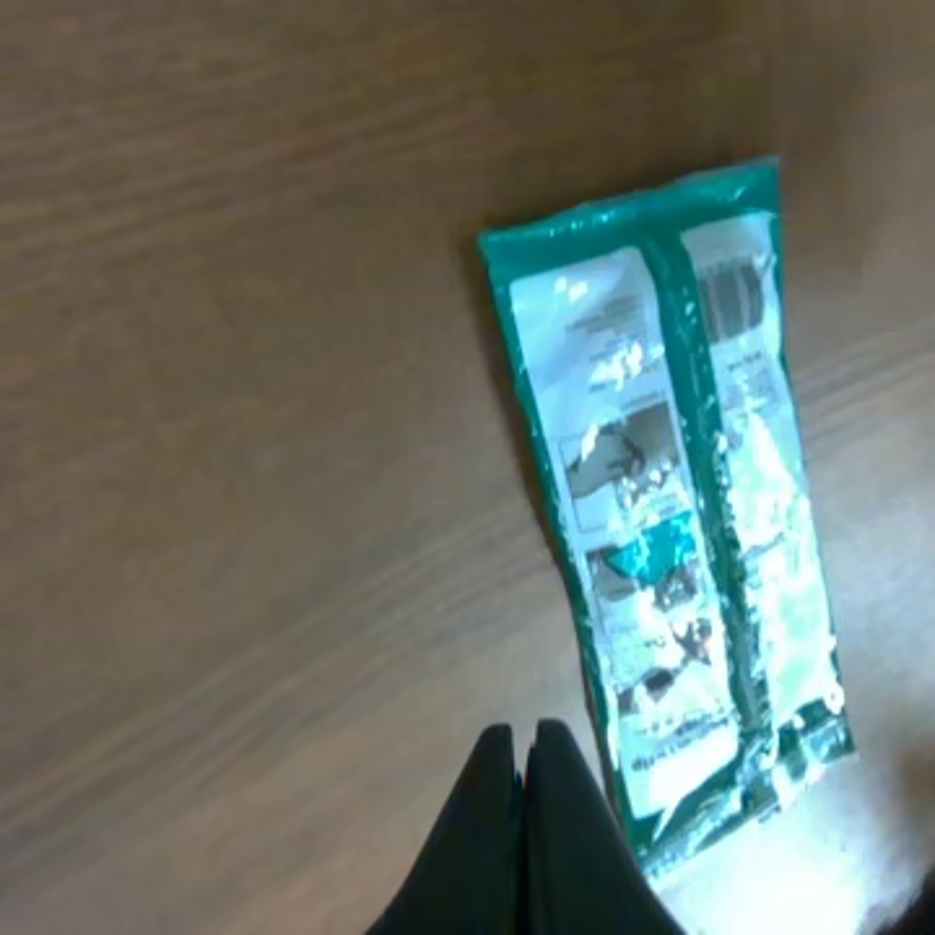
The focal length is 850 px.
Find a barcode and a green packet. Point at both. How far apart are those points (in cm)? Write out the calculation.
Barcode: pixel (728, 284), depth ≈ 34.7 cm
Green packet: pixel (637, 284), depth ≈ 32.7 cm
Difference across the image ≈ 4.0 cm
Depth difference = 34.7 − 32.7 = 2.0 cm
Straight-line distance = √(difference across the image² + depth difference²) = √(4.0² + 2.0²) = 4.5 cm
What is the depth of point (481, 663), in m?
0.335
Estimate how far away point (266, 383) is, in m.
0.281
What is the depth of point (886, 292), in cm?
41.9
